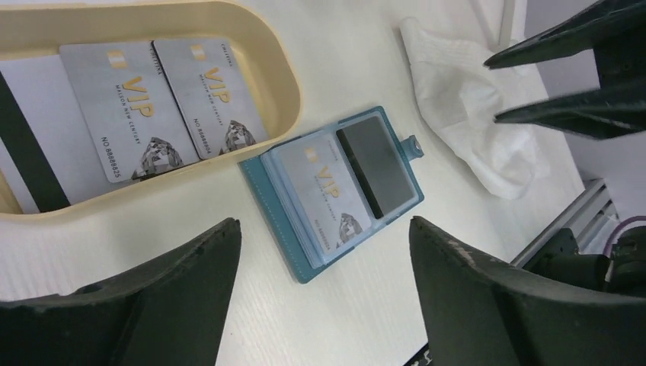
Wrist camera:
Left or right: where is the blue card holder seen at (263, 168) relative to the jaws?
left

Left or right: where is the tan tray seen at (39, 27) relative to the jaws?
left

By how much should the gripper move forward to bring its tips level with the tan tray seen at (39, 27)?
approx. 0.094 m

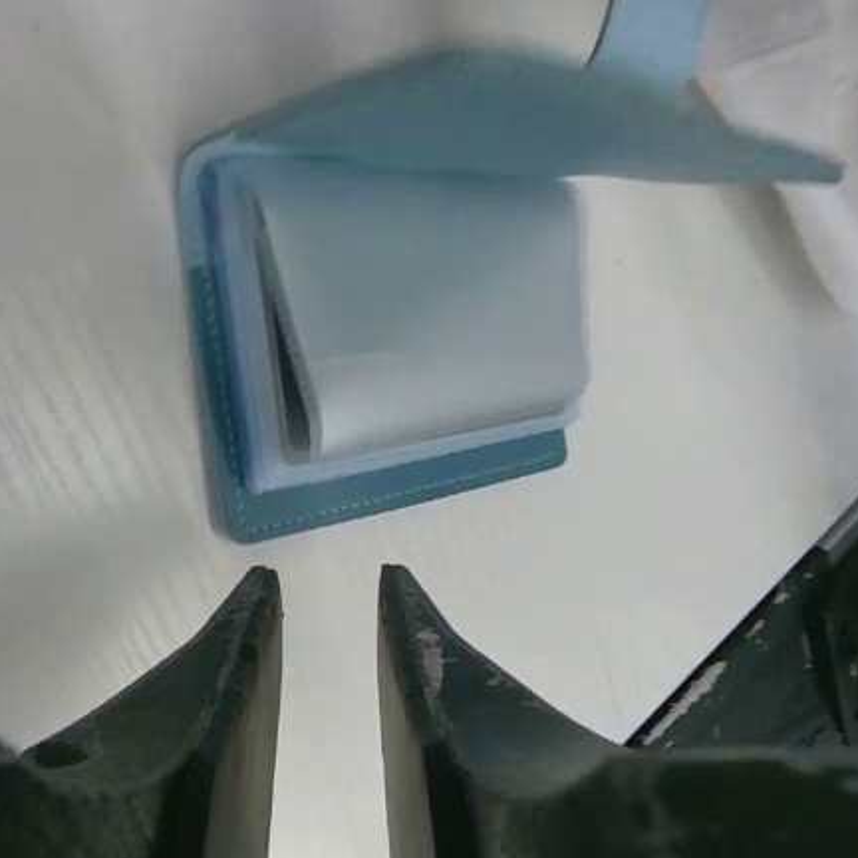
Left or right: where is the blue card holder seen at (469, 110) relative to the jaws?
right

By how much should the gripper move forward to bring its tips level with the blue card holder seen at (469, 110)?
approx. 0.091 m

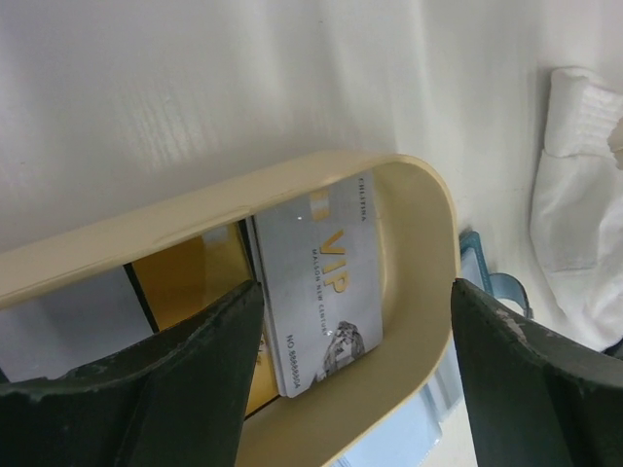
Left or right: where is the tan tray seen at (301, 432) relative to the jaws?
left

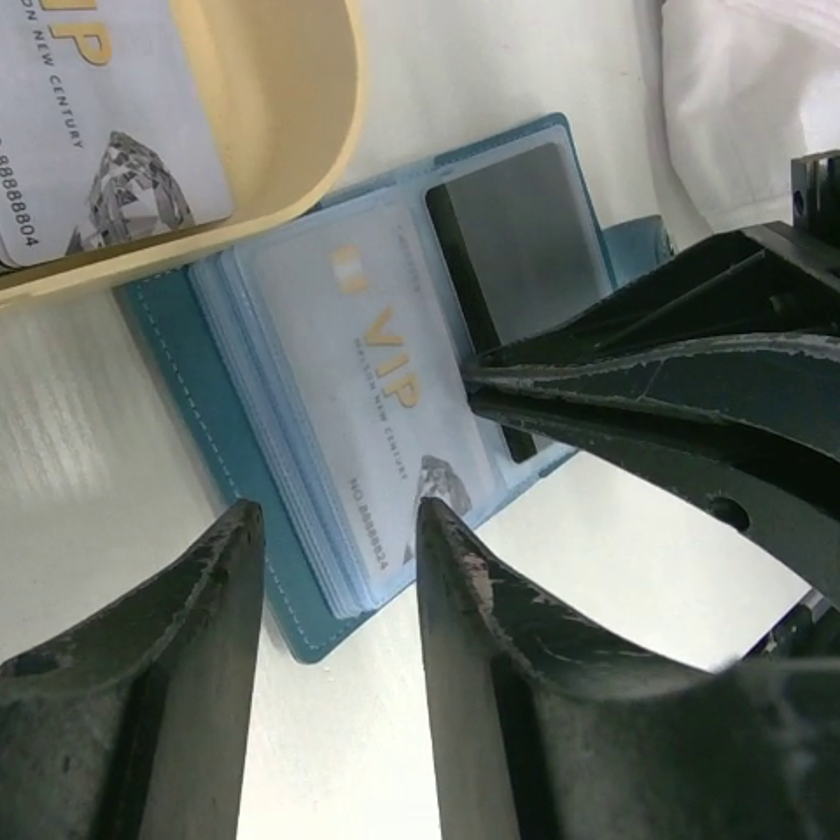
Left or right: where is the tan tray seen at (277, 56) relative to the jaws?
left

